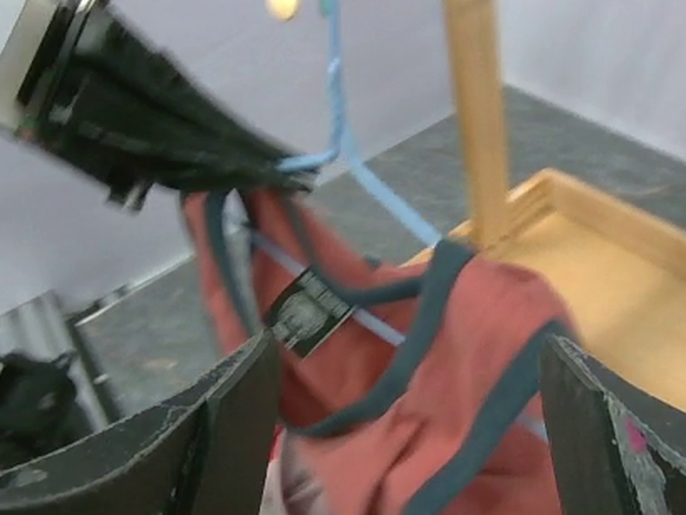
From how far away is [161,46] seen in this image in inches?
31.56

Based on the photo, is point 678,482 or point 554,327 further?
point 554,327

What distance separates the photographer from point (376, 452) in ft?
1.152

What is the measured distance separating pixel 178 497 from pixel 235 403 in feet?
0.090

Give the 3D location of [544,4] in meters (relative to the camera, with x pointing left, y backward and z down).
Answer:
(-0.282, -0.893, -0.355)

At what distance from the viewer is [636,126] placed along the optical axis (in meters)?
0.849

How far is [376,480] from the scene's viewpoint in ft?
1.148

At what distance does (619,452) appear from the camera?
89 millimetres

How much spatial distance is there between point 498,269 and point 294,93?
70.8 centimetres

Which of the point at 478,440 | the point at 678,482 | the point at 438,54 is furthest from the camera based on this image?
the point at 438,54

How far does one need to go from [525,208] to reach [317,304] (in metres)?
0.439

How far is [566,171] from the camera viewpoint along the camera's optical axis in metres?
0.818

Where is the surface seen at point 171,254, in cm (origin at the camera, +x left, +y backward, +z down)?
(23.5, -94.6, -0.5)

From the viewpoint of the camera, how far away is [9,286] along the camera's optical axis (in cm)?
85.1

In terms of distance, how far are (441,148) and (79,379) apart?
54.3 centimetres

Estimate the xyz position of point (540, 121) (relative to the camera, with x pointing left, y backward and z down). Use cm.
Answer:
(-28.4, -91.6, -19.5)

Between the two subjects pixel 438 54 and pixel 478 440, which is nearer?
pixel 478 440

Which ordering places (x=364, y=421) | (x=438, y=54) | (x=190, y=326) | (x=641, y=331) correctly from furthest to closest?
(x=438, y=54) > (x=190, y=326) > (x=641, y=331) > (x=364, y=421)

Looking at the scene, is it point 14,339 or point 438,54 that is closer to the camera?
point 14,339

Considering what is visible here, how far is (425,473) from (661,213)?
538 millimetres

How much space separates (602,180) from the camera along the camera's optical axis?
0.790 meters

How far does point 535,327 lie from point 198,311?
0.587 m

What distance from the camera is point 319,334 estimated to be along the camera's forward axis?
1.203ft
